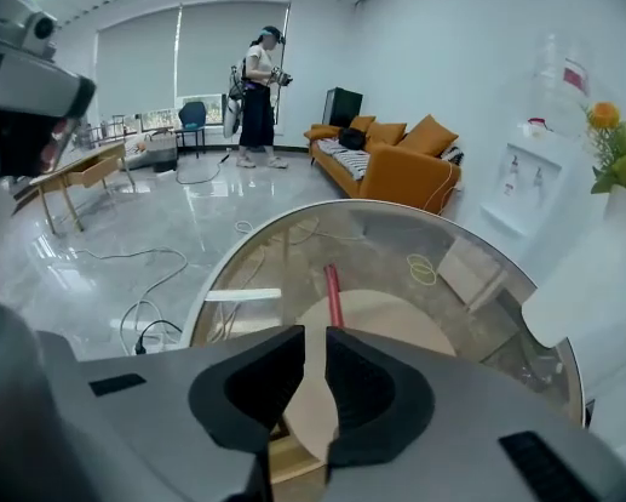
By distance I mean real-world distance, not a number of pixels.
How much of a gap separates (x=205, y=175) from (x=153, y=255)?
4.017 ft

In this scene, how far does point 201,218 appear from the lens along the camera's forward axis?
1.039m

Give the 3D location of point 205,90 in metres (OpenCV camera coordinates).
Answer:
(-1.728, -2.490, 2.033)

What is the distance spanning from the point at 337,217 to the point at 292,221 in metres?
0.113

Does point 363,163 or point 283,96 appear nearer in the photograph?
point 363,163

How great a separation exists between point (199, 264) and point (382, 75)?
243.6cm

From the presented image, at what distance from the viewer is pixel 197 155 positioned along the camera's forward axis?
218.2cm

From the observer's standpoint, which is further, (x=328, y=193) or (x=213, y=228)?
(x=328, y=193)

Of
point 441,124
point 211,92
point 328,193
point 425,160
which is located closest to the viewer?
point 425,160

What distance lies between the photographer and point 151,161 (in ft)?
5.025

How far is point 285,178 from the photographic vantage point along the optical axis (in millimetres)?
1741

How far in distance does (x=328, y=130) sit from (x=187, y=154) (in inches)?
86.38

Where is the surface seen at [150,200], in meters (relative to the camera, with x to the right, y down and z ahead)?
(-1.288, -0.374, 1.144)

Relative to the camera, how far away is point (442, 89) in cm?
84.9

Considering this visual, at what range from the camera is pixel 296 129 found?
264.5 centimetres

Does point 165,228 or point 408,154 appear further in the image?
point 165,228

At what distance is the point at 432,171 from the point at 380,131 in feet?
2.643

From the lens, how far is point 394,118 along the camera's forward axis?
1422mm

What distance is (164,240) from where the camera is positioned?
84.5 cm

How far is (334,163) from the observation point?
1263 mm

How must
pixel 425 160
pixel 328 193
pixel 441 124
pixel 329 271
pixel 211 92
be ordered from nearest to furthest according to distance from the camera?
pixel 329 271
pixel 425 160
pixel 441 124
pixel 328 193
pixel 211 92

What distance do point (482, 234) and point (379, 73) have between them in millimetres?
2089

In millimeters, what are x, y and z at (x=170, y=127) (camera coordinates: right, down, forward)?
(-2302, -1910, 2119)
